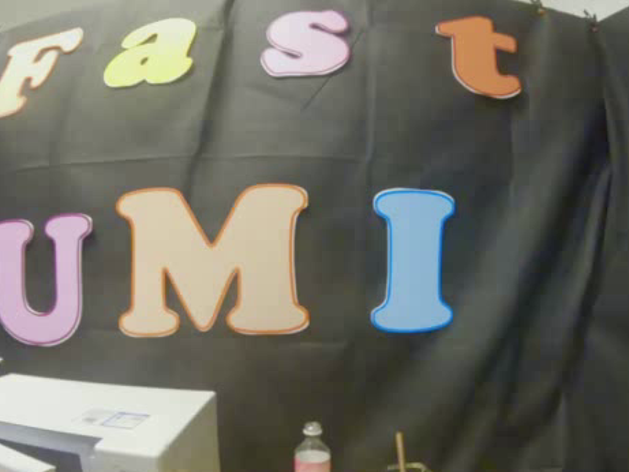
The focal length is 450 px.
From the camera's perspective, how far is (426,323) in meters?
0.822

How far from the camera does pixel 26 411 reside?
0.458 m

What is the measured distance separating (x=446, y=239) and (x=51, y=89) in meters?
1.064

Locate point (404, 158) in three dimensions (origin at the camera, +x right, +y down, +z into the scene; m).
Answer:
(0.183, -0.187, 0.888)

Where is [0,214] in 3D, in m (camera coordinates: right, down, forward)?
(-0.742, -0.100, 0.844)

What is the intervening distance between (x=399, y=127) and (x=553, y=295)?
519 mm

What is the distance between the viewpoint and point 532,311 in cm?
82.0

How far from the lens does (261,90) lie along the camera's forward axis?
0.945 m

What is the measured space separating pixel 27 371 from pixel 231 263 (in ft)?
1.793

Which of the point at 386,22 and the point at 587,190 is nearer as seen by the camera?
the point at 587,190

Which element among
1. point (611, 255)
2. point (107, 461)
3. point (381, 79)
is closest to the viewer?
point (107, 461)

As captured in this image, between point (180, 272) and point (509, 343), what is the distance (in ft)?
2.268

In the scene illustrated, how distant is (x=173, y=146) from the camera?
903 mm

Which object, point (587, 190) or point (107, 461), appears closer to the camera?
point (107, 461)

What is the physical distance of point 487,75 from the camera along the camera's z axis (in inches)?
36.07

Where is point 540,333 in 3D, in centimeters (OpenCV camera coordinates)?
(47.7, 21.7, 80.9)

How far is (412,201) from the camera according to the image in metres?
0.863

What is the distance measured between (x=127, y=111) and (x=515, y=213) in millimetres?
892

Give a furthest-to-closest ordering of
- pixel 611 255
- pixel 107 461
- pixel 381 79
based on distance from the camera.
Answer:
pixel 381 79
pixel 611 255
pixel 107 461

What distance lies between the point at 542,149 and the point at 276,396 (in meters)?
0.820

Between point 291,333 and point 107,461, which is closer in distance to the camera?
point 107,461

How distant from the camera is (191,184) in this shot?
2.901ft

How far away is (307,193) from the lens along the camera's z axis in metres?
0.878
